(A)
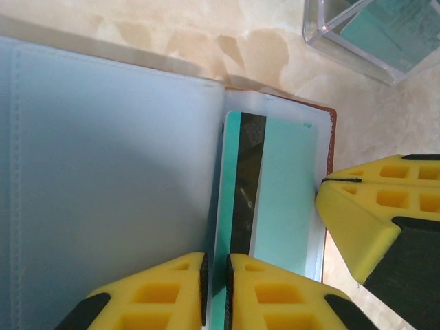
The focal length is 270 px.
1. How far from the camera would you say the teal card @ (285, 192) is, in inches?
4.3 inches.
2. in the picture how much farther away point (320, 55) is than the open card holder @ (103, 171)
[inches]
2.6 inches.
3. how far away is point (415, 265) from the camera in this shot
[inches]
3.5 inches.
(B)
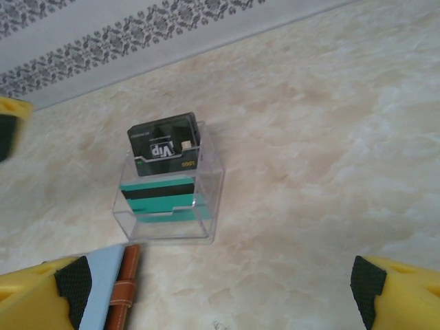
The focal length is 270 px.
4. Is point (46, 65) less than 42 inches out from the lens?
Yes.
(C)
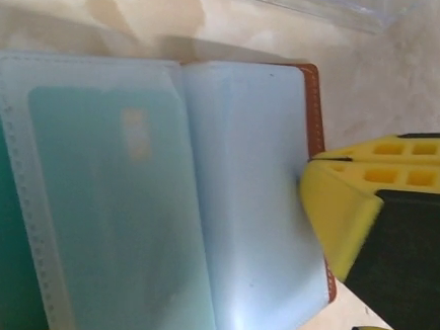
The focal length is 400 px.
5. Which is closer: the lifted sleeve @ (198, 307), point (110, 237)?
Point (110, 237).
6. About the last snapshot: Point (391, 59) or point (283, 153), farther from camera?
Point (391, 59).
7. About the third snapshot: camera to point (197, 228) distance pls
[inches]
4.3 inches.
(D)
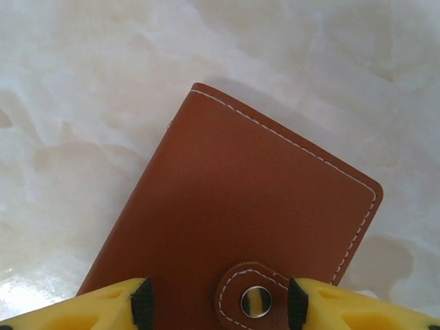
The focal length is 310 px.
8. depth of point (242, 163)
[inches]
3.8 inches.
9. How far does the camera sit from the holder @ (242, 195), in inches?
3.8 inches.
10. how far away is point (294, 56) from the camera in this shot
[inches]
4.7 inches.
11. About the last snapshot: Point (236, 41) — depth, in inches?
4.6 inches.
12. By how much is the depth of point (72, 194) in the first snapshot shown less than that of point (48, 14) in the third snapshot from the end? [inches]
19.9 inches.
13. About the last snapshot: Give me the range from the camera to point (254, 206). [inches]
3.8 inches.
